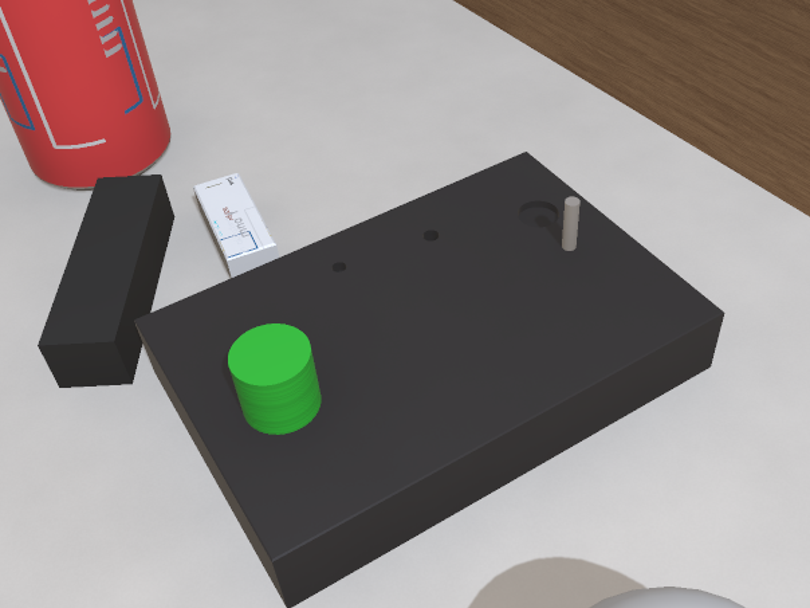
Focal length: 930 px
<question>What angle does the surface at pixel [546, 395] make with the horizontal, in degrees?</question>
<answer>about 0°</answer>
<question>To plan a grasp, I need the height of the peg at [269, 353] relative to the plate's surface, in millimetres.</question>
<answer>about 23 mm</answer>
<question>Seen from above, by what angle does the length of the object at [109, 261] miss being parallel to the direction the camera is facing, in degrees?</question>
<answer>about 3°</answer>
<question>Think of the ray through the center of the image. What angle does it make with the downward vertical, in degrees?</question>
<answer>about 45°</answer>
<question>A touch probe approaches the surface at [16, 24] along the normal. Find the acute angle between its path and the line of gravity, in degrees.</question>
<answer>about 90°</answer>
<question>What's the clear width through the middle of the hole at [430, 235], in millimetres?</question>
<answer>about 6 mm</answer>
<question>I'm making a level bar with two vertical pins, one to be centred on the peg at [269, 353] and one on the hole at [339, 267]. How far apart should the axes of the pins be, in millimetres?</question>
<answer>about 64 mm</answer>
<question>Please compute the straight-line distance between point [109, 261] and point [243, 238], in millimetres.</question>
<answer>about 52 mm</answer>
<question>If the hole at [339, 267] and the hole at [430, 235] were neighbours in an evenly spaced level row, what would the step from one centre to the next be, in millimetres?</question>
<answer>about 37 mm</answer>
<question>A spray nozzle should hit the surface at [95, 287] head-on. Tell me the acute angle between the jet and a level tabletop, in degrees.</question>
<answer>about 90°</answer>
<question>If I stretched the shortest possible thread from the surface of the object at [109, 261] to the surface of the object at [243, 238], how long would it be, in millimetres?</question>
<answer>about 11 mm</answer>
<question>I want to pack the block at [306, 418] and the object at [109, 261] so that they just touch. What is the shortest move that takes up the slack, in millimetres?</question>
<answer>about 7 mm</answer>
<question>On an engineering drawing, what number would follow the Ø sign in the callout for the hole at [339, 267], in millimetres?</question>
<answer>about 5 mm</answer>
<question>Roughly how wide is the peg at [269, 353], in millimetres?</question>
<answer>about 25 mm</answer>
